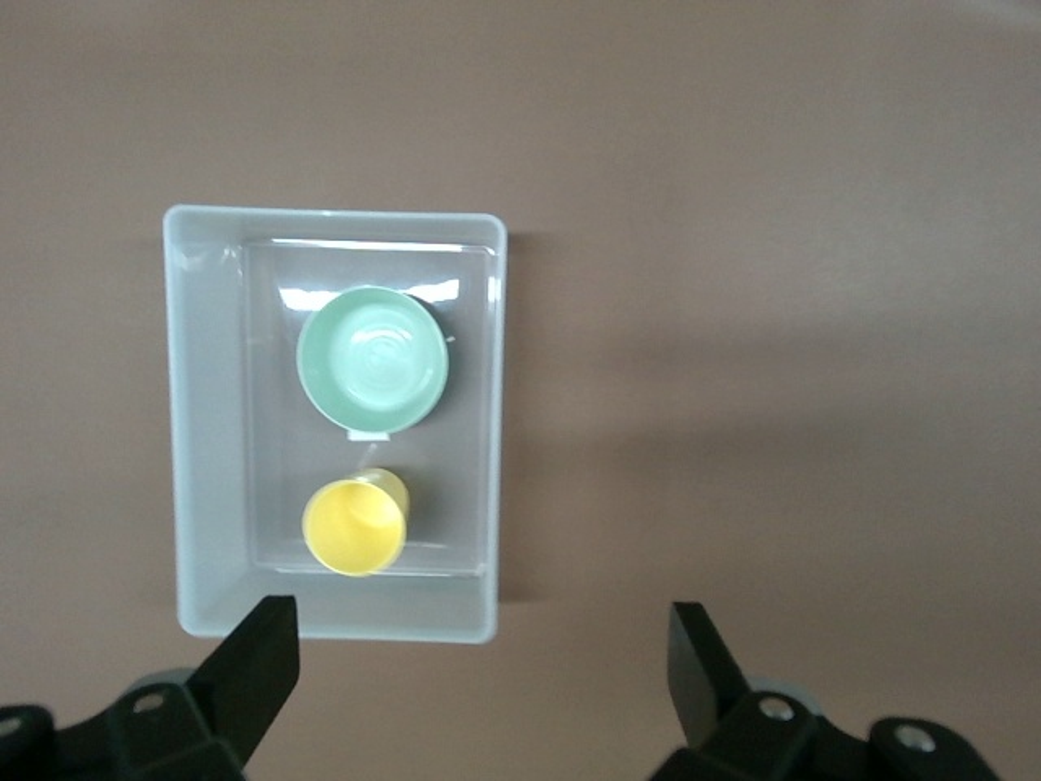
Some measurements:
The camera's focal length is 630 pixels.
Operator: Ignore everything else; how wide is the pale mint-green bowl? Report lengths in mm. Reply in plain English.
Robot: Around 125 mm, I'd say.
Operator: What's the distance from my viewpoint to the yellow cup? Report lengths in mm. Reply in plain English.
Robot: Estimated at 530 mm.
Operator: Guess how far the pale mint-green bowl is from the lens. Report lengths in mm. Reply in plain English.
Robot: It's roughly 556 mm from the lens.
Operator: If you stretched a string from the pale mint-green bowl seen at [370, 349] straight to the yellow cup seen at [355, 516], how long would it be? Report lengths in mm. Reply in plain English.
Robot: About 145 mm.
